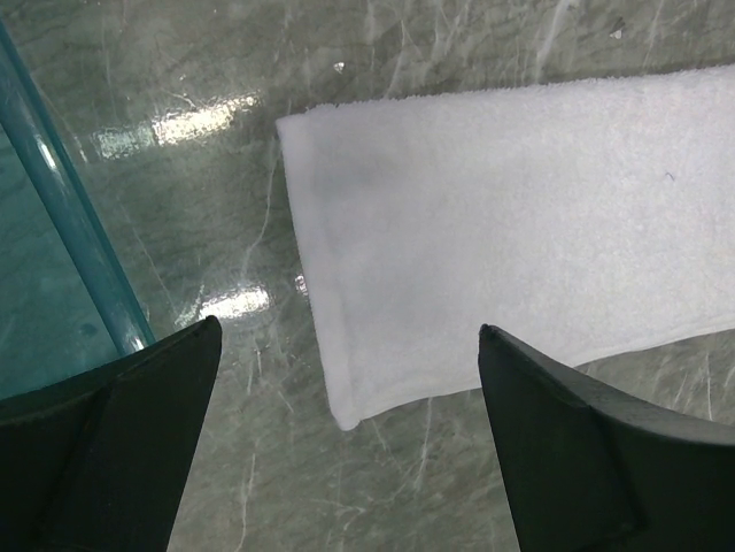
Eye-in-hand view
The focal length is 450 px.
### I'm trying to tell which is farther from the camera, the spot at pixel column 306, row 263 or the spot at pixel column 433, row 437.
the spot at pixel column 433, row 437

### From the viewpoint of this shot, is the spot at pixel column 262, row 446 under 720 millimetres away? Yes or no?
yes

### Checking: how far is the spot at pixel column 118, row 220 from my camera right now? (Unit: mm) Roughly is fine.
about 251 millimetres

### Quick one: depth of the spot at pixel column 424, row 252? (Unit: mm) Roughly is fine.
about 293 millimetres

### Tell me the distance from the viewpoint to the spot at pixel column 208, row 82. (Unit: mm) Roughly is fine.
about 239 millimetres

